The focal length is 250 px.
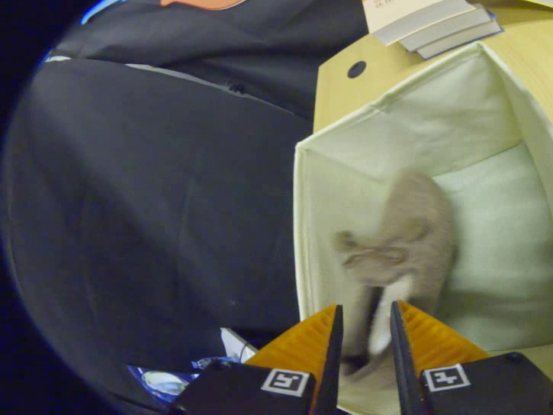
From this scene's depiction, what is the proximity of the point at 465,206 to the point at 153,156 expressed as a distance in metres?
0.843

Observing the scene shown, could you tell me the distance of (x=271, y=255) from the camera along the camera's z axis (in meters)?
0.912

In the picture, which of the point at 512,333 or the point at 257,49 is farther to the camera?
the point at 257,49

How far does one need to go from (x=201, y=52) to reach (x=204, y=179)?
491 millimetres

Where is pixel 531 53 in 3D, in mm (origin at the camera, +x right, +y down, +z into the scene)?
(312, -265, 136)

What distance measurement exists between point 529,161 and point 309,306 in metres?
0.277

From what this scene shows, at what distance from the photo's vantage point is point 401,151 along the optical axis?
0.214m

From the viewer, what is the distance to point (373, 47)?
1.445 ft

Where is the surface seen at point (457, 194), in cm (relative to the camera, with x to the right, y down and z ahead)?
(20.6, -2.0, 23.4)

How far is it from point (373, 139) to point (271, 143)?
750 mm

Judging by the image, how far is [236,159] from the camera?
0.864 metres

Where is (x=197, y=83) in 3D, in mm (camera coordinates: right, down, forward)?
(-337, -501, 788)

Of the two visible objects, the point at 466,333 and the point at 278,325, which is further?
the point at 278,325

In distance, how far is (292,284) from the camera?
936 mm

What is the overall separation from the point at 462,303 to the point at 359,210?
0.170 meters

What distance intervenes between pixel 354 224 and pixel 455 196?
5.25 inches

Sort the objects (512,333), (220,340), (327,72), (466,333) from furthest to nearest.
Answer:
(220,340) → (327,72) → (466,333) → (512,333)

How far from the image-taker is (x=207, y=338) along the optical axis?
811mm

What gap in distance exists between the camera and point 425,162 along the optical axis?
0.752 ft

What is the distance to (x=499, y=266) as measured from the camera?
0.562ft

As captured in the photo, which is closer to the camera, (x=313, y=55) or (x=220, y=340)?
(x=313, y=55)

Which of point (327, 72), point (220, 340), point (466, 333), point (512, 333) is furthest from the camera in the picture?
point (220, 340)

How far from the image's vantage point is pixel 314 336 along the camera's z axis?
10.2cm
